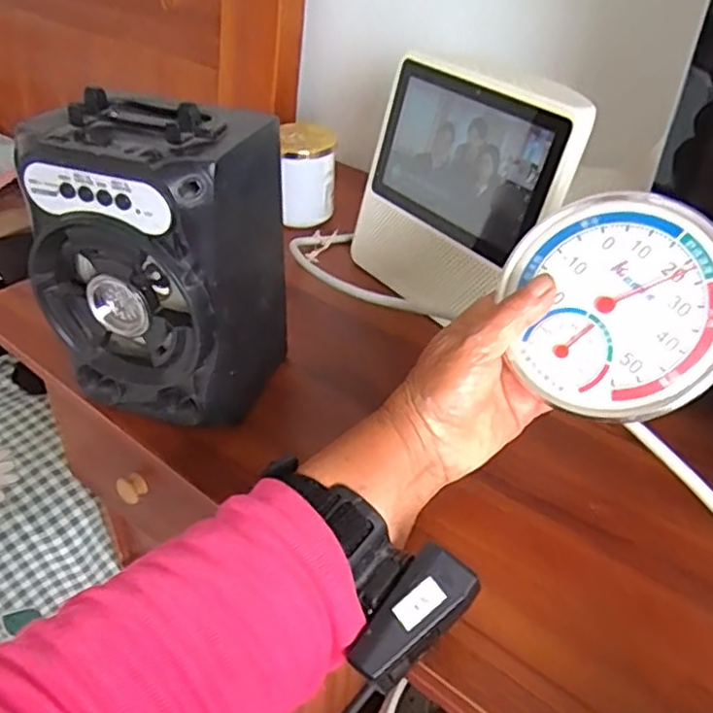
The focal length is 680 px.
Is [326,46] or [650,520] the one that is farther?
[326,46]

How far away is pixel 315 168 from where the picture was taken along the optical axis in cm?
64.1

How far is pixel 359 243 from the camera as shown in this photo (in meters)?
0.622

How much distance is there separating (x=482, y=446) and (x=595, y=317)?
0.307ft

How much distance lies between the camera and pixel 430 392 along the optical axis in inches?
14.38

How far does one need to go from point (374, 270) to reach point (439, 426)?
284 mm

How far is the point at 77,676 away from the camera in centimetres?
25.5

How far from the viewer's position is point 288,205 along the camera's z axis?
25.67 inches

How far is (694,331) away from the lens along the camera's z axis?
1.140 feet

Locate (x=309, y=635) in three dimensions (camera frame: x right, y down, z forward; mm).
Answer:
(-21, 122, 298)

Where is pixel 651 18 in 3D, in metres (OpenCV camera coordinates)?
(0.233, -0.267, 0.541)

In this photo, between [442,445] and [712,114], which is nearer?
[442,445]

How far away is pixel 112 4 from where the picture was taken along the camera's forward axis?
2.787 ft

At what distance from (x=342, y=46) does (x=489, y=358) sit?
1.879 ft

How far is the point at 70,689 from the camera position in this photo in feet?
0.832

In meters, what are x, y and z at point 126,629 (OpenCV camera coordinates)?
(-0.090, 0.107, 0.269)

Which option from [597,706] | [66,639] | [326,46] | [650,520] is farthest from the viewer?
[326,46]

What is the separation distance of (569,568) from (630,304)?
153mm

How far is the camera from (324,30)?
771 mm

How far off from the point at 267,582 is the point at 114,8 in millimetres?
814

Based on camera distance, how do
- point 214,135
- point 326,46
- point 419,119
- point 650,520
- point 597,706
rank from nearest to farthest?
1. point 597,706
2. point 214,135
3. point 650,520
4. point 419,119
5. point 326,46

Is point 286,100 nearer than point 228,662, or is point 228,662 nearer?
point 228,662

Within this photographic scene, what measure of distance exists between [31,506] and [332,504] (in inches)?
21.18
